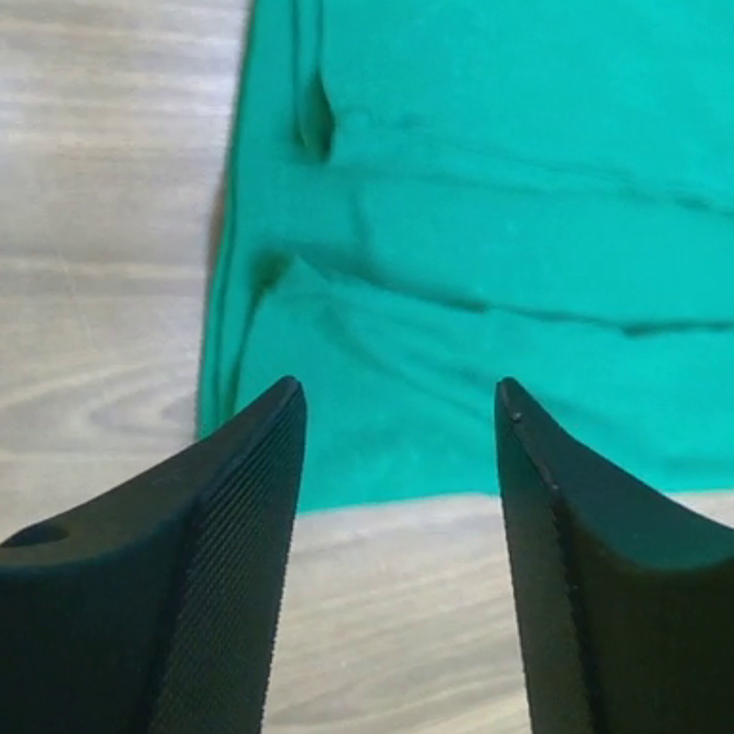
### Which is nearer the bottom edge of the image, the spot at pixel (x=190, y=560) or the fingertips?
The spot at pixel (x=190, y=560) is closer to the bottom edge than the fingertips.

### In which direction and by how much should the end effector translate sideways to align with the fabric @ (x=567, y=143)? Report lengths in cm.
Just about 6.3 cm right.

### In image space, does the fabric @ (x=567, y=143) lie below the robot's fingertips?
No.

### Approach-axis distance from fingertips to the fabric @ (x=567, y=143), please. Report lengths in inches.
6.1 in along the approach axis.

